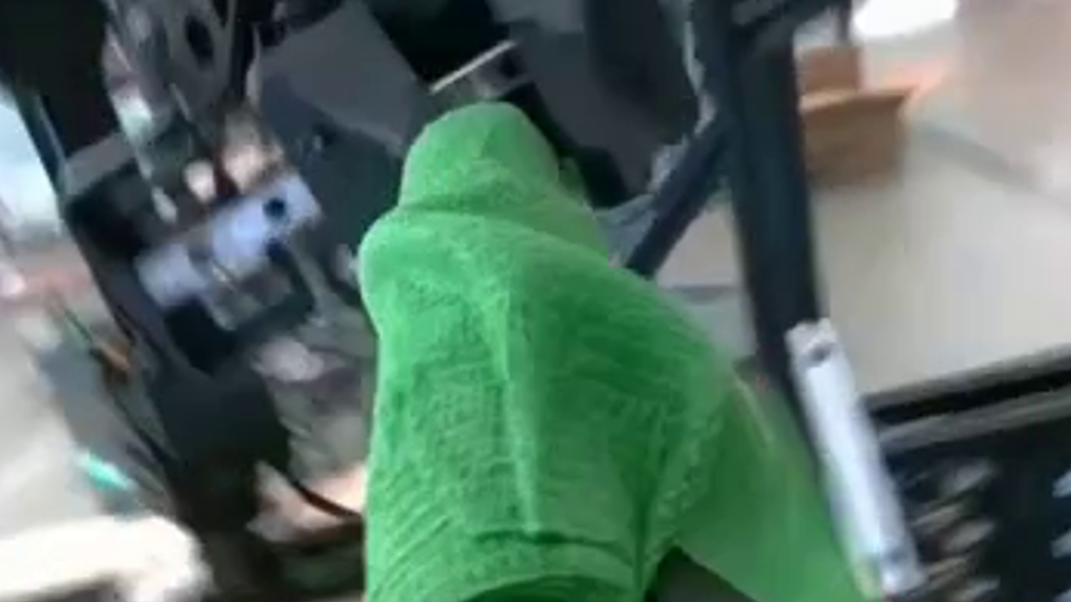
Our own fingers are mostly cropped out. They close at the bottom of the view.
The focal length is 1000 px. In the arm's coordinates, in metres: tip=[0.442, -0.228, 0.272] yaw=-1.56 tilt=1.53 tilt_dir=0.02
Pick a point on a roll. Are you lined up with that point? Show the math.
Roll: at (526, 421)
Going straight down, the gripper lands at: (608, 587)
Offset right in the image ≈ -0.004 m
Offset up in the image ≈ -0.003 m
Image right, in the arm's axes = (cos(yaw), sin(yaw)) = (cos(-1.56), sin(-1.56)) = (0.011, -1.000)
Image up, in the arm's axes = (-sin(yaw), cos(yaw)) = (1.000, 0.011)
Move = offset right × image right + offset up × image up = -0.004 × (0.011, -1.000) + (-0.003) × (1.000, 0.011) = (-0.003, 0.004) m
New position = tip + move = (0.442, -0.228) + (-0.003, 0.004) = (0.439, -0.224) m
Length of the move = √((-0.003)² + 0.004²) = 0.005 m
Lined up (within 0.02 m)? 0.005 < 0.02, so yes
